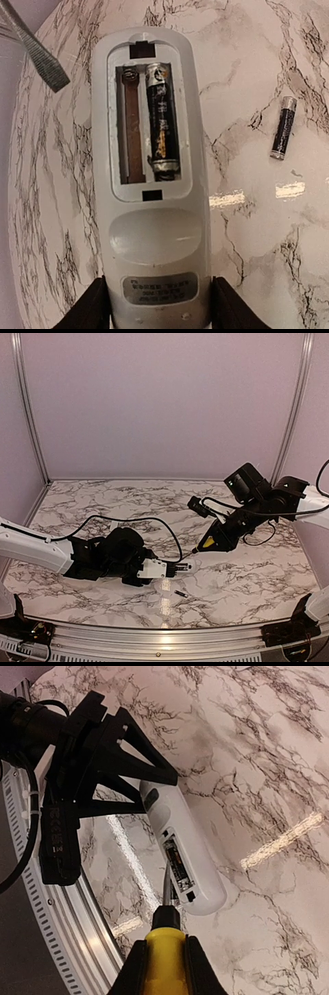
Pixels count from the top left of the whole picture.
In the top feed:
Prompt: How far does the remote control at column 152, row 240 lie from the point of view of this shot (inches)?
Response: Approx. 3.0 inches

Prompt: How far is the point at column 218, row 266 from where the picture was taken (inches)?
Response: Approx. 6.2 inches

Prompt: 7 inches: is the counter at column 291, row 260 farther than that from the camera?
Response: Nope

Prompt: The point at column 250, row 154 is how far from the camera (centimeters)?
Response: Approx. 15.5 centimeters

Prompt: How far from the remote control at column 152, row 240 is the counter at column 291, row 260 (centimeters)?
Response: Approx. 10.7 centimeters

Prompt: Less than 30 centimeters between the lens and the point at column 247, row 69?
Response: Yep

